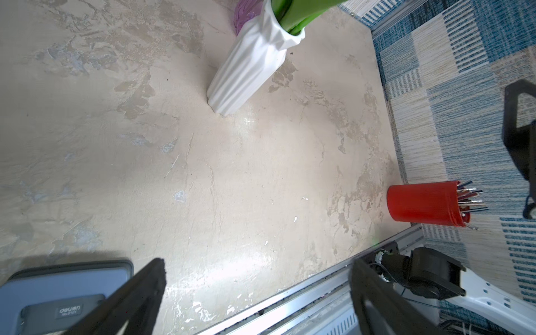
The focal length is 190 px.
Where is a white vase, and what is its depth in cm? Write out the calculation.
Pixel: (255, 57)
Opposite edges: (232, 47), (268, 77)
Span in the image = √((268 − 232)² + (77 − 47)²) = 47 px
Actual span ≈ 5.4 cm
Distance = focal length × actual span ÷ span in the image = 190 × 5.4 ÷ 47 = 21.8 cm
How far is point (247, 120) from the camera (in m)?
0.359
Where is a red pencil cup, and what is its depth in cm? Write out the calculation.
Pixel: (417, 203)
Opposite edges: (427, 183), (428, 223)
Span in the image = √((428 − 427)² + (223 − 183)²) = 40 px
Actual span ≈ 10.4 cm
Distance = focal length × actual span ÷ span in the image = 190 × 10.4 ÷ 40 = 49.4 cm
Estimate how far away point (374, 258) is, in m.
0.487
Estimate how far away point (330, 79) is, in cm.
53.2
